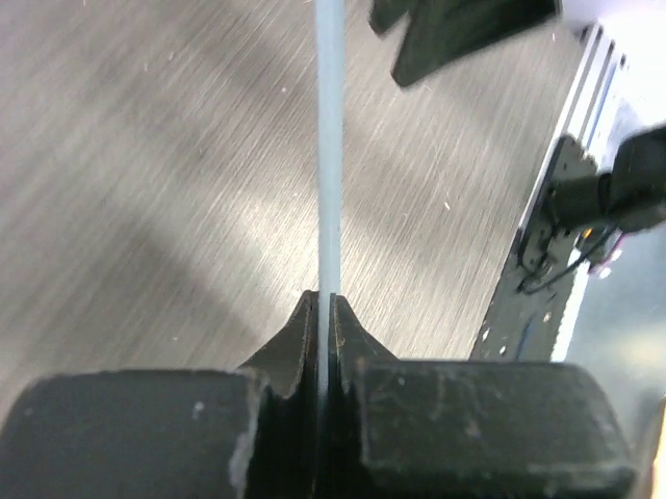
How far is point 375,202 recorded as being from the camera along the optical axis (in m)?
0.38

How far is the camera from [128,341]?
27.2 centimetres

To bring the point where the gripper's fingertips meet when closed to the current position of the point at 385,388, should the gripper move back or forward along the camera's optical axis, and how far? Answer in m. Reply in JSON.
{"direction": "back", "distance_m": 0.116}

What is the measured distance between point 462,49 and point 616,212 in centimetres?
29.6

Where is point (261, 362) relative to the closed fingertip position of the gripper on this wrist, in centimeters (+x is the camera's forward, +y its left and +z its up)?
(-6.5, 1.1, -0.5)

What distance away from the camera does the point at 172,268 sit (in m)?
0.29

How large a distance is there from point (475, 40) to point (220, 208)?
204mm

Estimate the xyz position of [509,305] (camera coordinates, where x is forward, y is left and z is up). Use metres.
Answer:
(0.436, -0.188, -0.057)

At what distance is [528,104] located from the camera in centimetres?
49.2

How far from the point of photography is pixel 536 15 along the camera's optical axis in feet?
0.61

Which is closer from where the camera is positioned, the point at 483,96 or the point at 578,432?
the point at 578,432

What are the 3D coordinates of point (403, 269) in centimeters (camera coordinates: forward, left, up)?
(38.0, -6.4, -1.7)

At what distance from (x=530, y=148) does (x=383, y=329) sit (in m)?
0.30

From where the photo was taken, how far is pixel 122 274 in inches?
10.83

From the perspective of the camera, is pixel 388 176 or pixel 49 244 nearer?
pixel 49 244

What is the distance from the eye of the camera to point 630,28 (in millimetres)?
573

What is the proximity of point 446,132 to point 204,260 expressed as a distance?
27.9 cm

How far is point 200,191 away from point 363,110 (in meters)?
0.17

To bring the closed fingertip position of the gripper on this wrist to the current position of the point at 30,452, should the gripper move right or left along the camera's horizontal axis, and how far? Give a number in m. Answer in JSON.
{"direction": "left", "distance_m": 0.019}

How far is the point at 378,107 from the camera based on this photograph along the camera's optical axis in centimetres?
38.8

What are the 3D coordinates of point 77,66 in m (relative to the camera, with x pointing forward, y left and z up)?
(0.278, 0.176, 0.128)

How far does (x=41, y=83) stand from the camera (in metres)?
0.27

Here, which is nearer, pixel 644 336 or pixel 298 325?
pixel 298 325

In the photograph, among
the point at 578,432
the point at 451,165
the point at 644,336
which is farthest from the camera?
the point at 644,336

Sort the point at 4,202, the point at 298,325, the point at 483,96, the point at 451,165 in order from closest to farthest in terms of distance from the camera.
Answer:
the point at 298,325, the point at 4,202, the point at 451,165, the point at 483,96

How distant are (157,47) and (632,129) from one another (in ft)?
2.08

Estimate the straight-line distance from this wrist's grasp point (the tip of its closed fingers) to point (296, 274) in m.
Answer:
0.18
